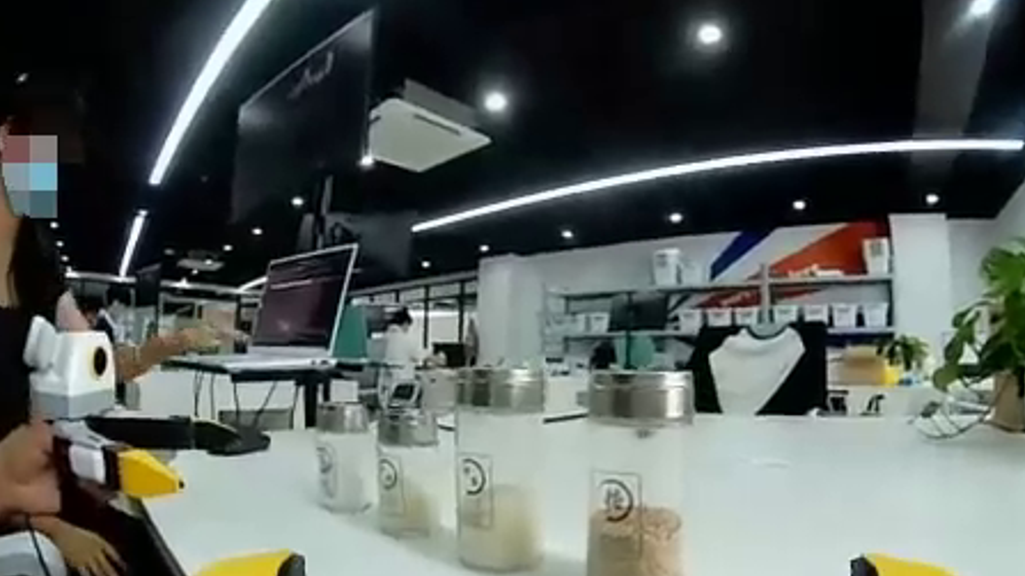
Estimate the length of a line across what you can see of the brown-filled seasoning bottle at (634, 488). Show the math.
True size ~ 4.4 cm
Edges: (589, 488), (681, 489)
Size in the image = sqrt((681 - 589)**2 + (489 - 488)**2) = 92 px
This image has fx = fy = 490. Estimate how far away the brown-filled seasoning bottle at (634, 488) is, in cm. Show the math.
Distance from the camera = focal length * true size / size in the image = 490 * 4.4 / 92 = 23.4 cm
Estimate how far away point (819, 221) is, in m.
4.84
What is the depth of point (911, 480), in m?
0.41
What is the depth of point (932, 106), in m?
2.75
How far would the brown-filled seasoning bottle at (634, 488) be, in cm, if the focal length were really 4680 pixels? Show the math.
Distance from the camera = focal length * true size / size in the image = 4680 * 4.4 / 92 = 223.8 cm
